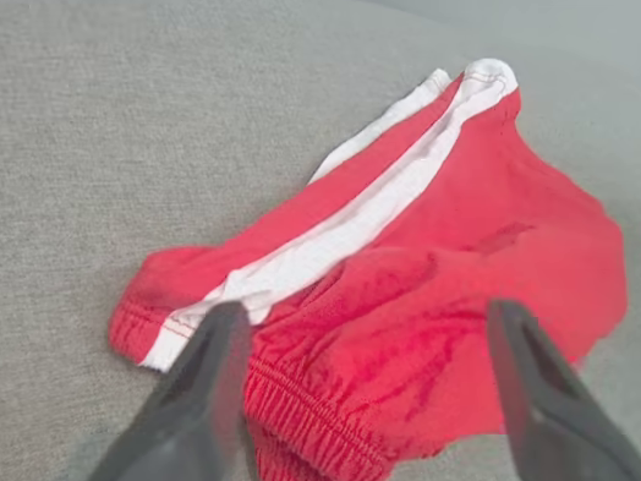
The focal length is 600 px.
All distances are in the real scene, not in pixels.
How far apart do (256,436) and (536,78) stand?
405 mm

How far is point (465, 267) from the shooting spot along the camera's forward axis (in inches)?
9.28

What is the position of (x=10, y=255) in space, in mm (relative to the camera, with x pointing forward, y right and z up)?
(220, -107, -5)

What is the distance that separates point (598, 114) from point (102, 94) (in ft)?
1.429

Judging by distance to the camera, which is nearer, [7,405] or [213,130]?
[7,405]

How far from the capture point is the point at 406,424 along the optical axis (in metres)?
0.194

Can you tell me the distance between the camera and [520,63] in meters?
0.500

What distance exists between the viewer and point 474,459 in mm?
277

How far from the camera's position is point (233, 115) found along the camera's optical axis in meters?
0.301

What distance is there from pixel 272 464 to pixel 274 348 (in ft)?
0.135

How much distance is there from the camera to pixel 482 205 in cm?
32.0

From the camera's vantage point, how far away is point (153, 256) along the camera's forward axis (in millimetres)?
219

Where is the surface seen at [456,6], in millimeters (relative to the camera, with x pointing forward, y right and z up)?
(876, 201, 343)

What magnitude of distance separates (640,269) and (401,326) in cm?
29.5

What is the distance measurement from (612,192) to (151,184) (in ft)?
1.181

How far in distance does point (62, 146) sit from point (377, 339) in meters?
0.146

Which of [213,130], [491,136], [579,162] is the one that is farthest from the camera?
[579,162]

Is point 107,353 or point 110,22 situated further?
point 110,22

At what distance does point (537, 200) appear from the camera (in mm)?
347

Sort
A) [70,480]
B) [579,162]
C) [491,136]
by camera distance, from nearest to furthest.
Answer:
[70,480] → [491,136] → [579,162]

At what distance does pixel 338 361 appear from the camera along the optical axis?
0.658ft

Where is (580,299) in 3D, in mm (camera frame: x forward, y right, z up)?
(276, 122, -28)

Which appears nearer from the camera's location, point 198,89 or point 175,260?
point 175,260
